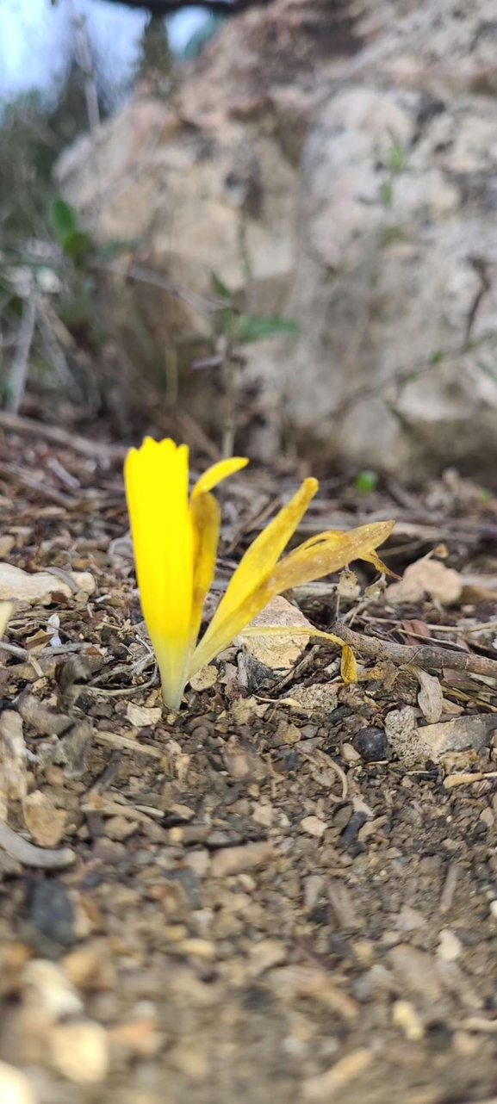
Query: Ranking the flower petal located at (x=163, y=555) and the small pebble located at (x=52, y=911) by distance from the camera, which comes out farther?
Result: I think the flower petal.
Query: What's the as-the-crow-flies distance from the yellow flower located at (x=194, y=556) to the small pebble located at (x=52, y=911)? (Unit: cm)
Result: About 7.4 cm.
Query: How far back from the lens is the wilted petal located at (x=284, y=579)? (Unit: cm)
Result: 18.7 cm from the camera.
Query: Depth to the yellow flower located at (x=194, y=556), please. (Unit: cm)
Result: Its depth is about 18.5 cm.
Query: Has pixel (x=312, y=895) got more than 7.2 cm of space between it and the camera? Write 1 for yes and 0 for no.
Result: 1
